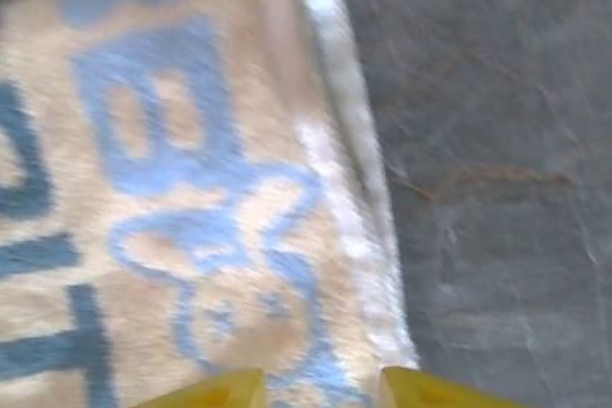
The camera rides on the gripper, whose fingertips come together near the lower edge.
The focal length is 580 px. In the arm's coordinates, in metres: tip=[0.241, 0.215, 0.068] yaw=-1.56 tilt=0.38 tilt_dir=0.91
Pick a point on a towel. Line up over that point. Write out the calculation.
Towel: pixel (116, 200)
Spot straight below the gripper: (369, 306)
Gap right in the picture: about -0.062 m
Gap up in the picture: about 0.019 m
Picture right, in the arm's axes = (cos(yaw), sin(yaw)) = (cos(-1.56), sin(-1.56)) = (0.011, -1.000)
Picture up, in the arm's axes = (-sin(yaw), cos(yaw)) = (1.000, 0.011)
Move = gap right * picture right + gap up * picture up = -0.062 * (0.011, -1.000) + 0.019 * (1.000, 0.011) = (0.018, 0.062) m
Goal = tip + move = (0.241, 0.215) + (0.018, 0.062) = (0.259, 0.277) m
Length of the move = sqrt(0.018^2 + 0.062^2) = 0.065 m
Lined up before the move (within 0.02 m)? 0.065 >= 0.02, so no
